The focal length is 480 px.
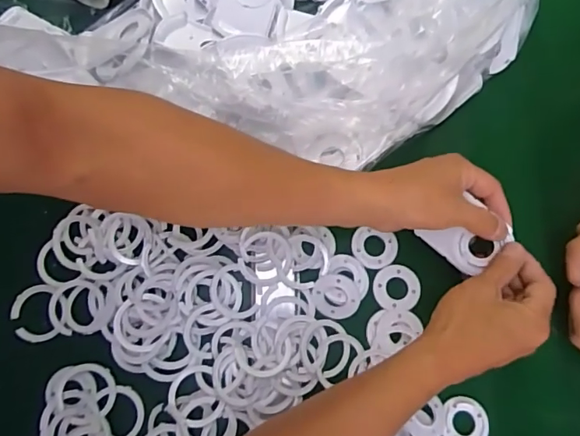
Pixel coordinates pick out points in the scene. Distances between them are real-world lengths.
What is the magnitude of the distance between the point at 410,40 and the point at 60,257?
38.8 cm

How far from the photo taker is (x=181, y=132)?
13.27 inches

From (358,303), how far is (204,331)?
0.144m

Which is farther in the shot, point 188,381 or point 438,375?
point 188,381

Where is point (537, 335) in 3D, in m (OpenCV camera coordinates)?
(0.186, 0.088, 0.364)

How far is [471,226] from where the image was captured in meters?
0.402

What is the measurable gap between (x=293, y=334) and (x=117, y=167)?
217mm

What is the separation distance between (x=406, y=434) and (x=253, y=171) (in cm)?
27.0

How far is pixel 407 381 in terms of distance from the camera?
0.345 metres

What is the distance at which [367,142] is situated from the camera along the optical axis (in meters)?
0.449

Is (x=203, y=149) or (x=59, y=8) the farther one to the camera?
(x=59, y=8)

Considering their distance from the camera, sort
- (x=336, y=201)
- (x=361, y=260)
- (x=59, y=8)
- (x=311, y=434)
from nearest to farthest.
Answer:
(x=311, y=434) < (x=336, y=201) < (x=361, y=260) < (x=59, y=8)

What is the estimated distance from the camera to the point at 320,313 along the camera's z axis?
0.449 meters

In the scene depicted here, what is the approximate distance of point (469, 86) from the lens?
1.574 feet

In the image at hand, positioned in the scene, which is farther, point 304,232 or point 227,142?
point 304,232

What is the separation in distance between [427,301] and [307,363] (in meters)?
0.127

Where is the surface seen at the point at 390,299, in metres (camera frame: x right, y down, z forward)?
(0.096, 0.077, 0.459)

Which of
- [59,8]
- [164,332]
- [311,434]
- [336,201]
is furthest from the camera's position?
[59,8]

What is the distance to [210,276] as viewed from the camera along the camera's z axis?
446mm

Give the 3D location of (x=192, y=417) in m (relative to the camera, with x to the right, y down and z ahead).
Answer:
(-0.084, 0.171, 0.414)

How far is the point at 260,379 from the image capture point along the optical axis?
1.406 ft

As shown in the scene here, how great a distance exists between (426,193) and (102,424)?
34.1 cm

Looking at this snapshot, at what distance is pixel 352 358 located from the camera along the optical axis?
1.453 ft
